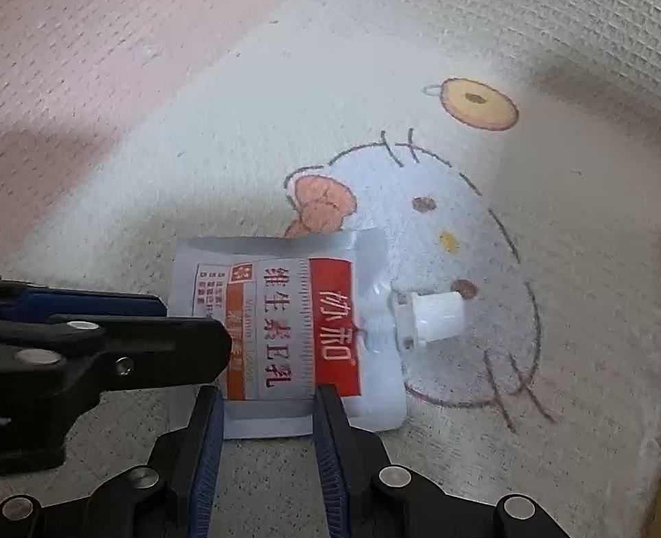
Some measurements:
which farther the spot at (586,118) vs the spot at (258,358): The spot at (586,118)
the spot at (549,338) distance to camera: 5 in
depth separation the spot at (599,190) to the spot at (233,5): 3 in
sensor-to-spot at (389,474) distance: 3 in
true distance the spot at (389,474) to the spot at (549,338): 3 in
